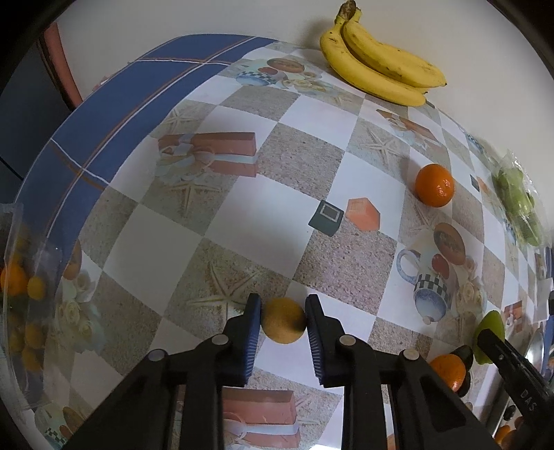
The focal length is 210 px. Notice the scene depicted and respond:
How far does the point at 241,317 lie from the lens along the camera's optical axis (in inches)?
3.60

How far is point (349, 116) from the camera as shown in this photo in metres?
0.190

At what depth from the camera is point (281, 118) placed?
178 millimetres

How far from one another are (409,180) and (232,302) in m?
0.190

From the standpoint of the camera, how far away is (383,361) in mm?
64

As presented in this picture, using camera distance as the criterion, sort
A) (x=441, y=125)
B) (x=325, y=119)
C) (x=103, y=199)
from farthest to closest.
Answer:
(x=441, y=125) > (x=325, y=119) > (x=103, y=199)

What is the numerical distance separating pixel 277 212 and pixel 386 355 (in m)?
0.113

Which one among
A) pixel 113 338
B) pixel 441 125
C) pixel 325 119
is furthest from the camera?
pixel 441 125

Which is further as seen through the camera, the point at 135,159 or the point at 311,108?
the point at 311,108

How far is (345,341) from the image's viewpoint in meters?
0.072

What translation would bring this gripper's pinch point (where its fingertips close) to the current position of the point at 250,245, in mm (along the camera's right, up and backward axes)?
(-20, 34, -9)

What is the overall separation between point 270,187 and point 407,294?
134 mm

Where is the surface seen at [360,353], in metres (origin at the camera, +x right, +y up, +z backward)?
(0.028, -0.039, -0.064)

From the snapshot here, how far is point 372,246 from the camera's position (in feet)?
0.488

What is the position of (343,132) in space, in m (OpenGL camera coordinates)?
(0.061, 0.109, -0.180)

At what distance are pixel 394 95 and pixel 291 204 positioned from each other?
0.747 ft

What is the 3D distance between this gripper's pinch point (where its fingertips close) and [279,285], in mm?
9

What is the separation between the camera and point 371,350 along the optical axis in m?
0.066

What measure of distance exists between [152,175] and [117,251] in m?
0.069

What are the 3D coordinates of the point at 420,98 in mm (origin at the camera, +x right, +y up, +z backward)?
(199, 207, -200)

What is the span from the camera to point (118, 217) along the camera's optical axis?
0.442 feet

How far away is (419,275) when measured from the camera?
0.146 m

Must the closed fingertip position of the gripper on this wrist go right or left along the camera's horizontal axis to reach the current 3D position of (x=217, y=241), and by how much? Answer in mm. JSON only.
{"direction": "left", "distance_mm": 42}

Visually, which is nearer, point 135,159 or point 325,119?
point 135,159

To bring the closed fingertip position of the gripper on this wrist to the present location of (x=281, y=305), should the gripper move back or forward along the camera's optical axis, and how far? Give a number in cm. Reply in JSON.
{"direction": "back", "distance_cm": 2.0}

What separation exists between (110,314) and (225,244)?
106 mm
